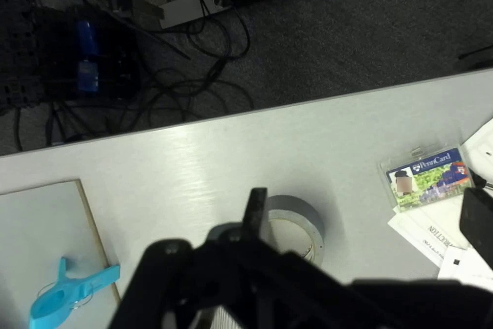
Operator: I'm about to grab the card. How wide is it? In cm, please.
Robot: 5.6
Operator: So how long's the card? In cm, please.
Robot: 8.6
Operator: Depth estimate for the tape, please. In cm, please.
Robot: 43.0
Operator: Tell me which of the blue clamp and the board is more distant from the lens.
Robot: board
